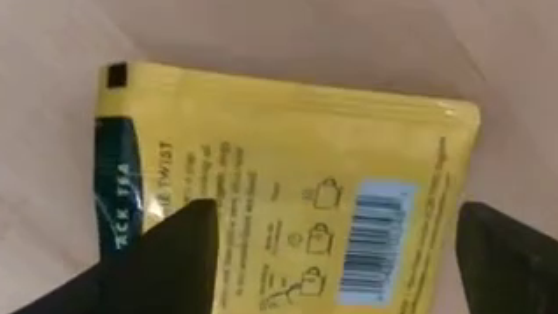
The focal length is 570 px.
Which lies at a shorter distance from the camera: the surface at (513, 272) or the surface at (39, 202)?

the surface at (513, 272)

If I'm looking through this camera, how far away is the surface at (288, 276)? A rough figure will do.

125 millimetres

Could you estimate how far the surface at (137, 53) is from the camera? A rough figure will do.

111 millimetres

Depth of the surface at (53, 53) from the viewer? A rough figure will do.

110 millimetres

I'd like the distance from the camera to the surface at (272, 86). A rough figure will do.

111 millimetres

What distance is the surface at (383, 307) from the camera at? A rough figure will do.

129 millimetres

